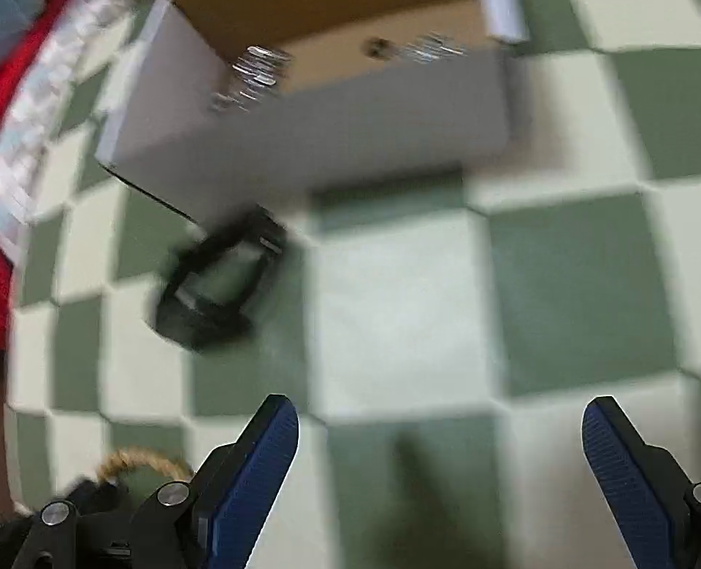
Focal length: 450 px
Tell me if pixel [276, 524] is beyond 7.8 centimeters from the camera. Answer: yes
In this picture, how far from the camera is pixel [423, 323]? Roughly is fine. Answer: 18 centimeters
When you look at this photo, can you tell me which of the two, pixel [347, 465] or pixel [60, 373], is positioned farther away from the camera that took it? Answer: pixel [60, 373]
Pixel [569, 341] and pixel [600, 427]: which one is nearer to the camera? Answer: pixel [600, 427]
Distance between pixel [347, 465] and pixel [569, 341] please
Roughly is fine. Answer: 10 centimeters
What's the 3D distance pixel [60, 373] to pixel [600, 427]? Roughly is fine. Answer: 32 centimeters
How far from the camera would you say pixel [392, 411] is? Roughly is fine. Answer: 17 centimeters
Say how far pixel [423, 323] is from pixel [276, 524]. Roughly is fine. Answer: 11 centimeters
